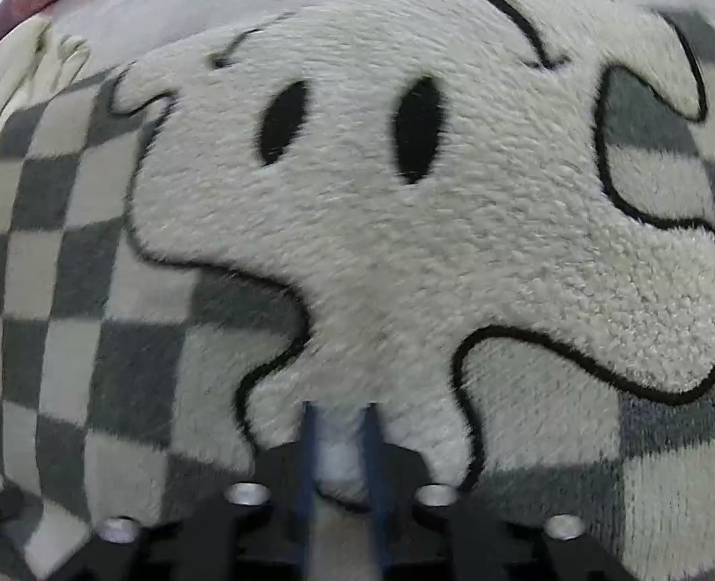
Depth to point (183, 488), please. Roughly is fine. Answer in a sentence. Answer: I'd estimate 12 cm.
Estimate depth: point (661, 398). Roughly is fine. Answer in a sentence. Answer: I'd estimate 10 cm.
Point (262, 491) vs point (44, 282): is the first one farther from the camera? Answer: No
